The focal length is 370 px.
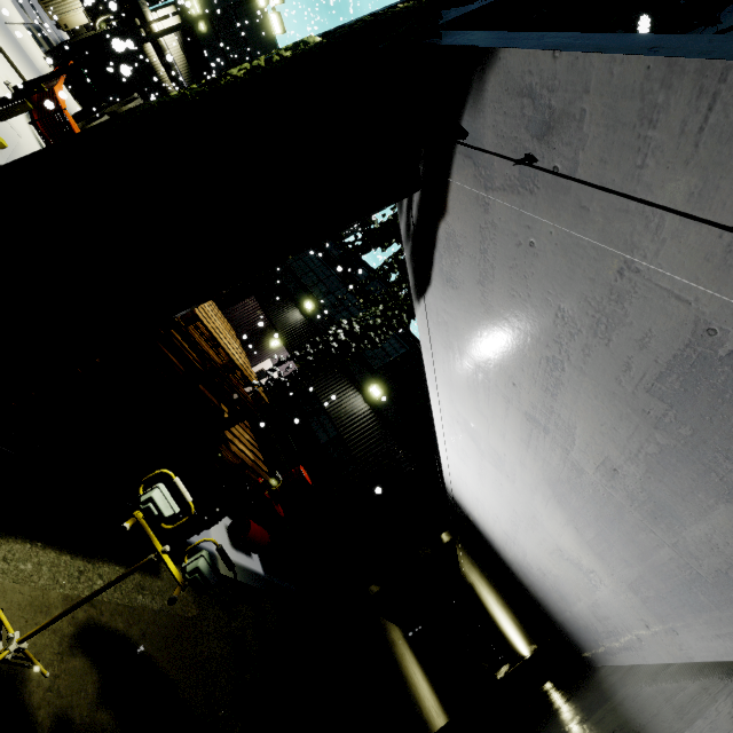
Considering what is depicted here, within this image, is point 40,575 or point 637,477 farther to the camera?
point 40,575

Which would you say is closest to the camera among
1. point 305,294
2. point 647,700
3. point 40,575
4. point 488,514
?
point 647,700

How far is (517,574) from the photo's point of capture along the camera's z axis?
7402mm

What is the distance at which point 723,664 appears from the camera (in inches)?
109

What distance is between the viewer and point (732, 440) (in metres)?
1.83

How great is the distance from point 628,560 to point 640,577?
165 millimetres

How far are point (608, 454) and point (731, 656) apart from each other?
177 centimetres

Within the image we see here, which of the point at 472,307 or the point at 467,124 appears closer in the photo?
the point at 467,124

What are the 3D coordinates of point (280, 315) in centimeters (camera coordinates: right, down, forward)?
(-390, -230, 1652)

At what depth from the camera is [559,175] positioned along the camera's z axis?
6.21 ft

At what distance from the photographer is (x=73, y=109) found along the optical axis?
22.2m

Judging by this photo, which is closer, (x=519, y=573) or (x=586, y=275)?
(x=586, y=275)

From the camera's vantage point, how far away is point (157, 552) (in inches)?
127

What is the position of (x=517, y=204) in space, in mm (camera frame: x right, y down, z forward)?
(926, -997, 2254)

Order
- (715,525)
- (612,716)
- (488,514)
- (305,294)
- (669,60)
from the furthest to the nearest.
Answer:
(305,294) → (488,514) → (612,716) → (715,525) → (669,60)

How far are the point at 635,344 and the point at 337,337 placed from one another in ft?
10.3

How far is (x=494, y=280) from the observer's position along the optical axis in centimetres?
287

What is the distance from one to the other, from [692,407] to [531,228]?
4.30ft

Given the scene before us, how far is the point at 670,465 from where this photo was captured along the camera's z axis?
228 cm

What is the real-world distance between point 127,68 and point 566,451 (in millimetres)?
9521

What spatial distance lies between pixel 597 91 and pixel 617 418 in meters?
1.91

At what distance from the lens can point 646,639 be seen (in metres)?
3.84

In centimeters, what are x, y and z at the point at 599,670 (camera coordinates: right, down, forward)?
(345, 450, 542)
